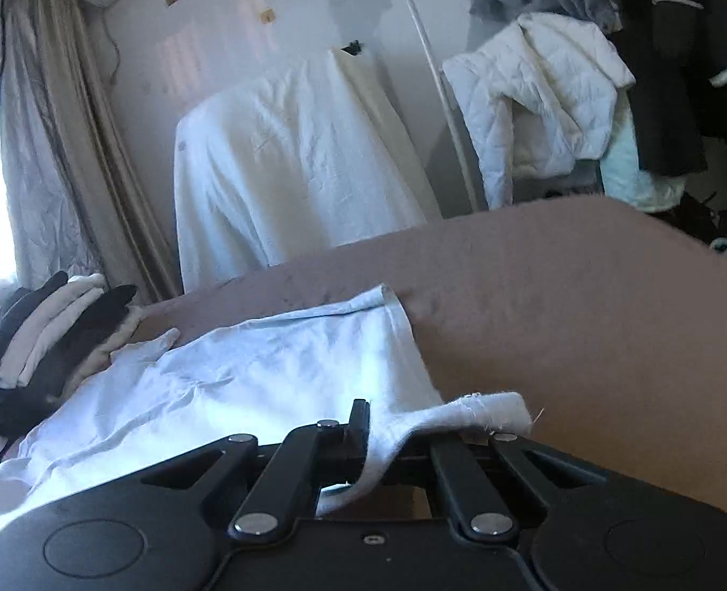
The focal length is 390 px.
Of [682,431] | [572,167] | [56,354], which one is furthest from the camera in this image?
[572,167]

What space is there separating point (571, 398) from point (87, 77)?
6.584 ft

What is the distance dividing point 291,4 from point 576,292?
1.432 m

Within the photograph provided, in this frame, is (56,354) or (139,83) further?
(139,83)

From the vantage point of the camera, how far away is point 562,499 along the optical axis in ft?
0.188

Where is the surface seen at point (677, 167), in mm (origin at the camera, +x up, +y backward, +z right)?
(380, -819, 884)

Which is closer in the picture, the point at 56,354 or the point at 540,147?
the point at 56,354

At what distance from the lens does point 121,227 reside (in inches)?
53.28

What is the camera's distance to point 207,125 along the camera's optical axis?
3.428 ft

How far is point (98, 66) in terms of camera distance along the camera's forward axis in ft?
4.300

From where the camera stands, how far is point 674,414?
0.191m

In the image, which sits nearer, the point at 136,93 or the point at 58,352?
the point at 58,352

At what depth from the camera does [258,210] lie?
1.013 m

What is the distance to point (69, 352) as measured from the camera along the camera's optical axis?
0.576 meters

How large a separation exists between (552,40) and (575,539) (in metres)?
1.218

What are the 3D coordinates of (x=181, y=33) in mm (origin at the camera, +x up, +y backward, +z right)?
(1088, -1244, -755)

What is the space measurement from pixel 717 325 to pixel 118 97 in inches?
78.66

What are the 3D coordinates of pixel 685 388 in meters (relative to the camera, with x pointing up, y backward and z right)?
(-0.062, -0.205, 0.226)

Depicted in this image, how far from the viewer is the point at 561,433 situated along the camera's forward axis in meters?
0.225

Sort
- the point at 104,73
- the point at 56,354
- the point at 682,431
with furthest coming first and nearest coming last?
the point at 104,73, the point at 56,354, the point at 682,431

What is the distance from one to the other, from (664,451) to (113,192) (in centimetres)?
174.4

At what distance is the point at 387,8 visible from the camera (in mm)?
1140

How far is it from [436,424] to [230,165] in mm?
1072
